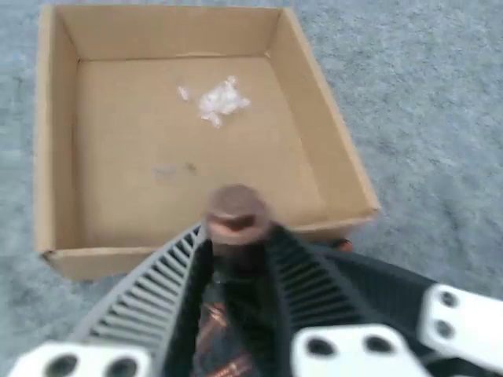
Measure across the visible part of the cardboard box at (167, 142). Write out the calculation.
Real span ~ 15.3 cm
Edges: (36, 142), (350, 142)
Span in pixels = 350 - 36 = 314 px
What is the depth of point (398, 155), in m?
0.241
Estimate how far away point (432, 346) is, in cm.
10.0
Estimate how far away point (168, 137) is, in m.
0.217
